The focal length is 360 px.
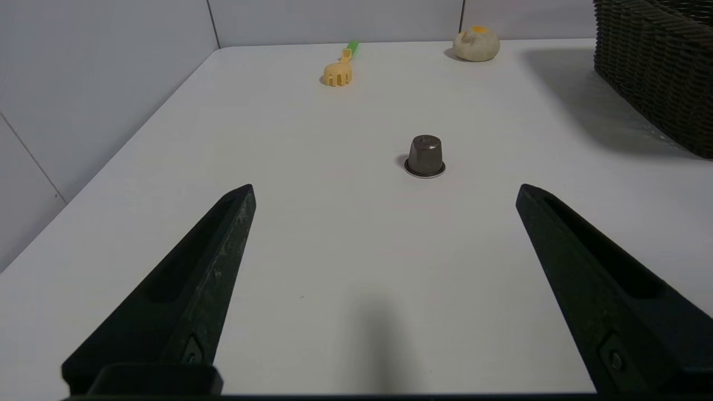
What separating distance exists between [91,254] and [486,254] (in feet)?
0.923

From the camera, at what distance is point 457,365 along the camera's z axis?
0.623 feet

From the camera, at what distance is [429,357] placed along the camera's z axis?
194 mm

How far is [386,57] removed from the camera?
535 mm

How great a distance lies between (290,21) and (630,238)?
542mm

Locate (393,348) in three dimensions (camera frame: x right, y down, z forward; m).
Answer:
(0.023, 0.084, 0.199)

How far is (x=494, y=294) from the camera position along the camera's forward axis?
8.74 inches

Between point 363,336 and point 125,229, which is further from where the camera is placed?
point 125,229

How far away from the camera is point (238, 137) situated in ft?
1.236

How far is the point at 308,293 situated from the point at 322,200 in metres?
0.091

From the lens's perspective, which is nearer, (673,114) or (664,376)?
(664,376)

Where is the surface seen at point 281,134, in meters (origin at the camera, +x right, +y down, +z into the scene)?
(-0.076, -0.067, 0.378)

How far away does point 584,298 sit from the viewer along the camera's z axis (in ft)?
0.279

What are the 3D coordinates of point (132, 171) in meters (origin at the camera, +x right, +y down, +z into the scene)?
(-0.207, -0.025, 0.335)

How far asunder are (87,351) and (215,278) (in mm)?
28

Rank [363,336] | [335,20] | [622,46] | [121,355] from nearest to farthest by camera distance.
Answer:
[121,355] → [363,336] → [622,46] → [335,20]

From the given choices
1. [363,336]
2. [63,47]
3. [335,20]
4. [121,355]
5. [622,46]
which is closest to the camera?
[121,355]

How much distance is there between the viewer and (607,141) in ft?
1.121

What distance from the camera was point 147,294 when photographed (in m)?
0.075

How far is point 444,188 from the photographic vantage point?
0.302 metres

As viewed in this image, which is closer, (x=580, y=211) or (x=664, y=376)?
(x=664, y=376)

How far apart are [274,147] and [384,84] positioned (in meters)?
0.184

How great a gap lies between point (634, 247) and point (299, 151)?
28.0 cm
